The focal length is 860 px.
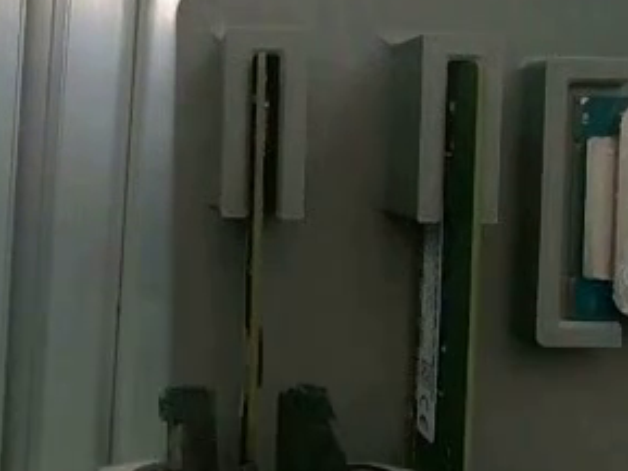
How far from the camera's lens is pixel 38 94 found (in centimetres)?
17.9

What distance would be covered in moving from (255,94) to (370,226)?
0.043m

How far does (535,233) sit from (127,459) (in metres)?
0.100

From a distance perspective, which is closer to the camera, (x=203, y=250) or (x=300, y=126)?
(x=300, y=126)

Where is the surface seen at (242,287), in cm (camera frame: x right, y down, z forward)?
(-1.5, 1.1, 18.1)

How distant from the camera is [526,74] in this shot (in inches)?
7.21

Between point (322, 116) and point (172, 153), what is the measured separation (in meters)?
0.033

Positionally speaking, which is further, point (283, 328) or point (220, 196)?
point (283, 328)

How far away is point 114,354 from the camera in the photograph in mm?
188

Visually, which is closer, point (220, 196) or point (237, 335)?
point (220, 196)

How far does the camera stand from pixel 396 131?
177mm

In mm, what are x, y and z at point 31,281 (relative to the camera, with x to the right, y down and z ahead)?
(-62, 10, 184)

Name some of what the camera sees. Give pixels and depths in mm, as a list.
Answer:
- ram [255, 248]: 157 mm
- grey holder [348, 335]: 186 mm

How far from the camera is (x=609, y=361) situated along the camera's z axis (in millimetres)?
195

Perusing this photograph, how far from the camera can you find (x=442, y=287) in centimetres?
17.2

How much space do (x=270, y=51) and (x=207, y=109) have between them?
0.089 feet

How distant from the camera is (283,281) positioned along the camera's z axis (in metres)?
0.183

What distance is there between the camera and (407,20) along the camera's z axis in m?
0.181
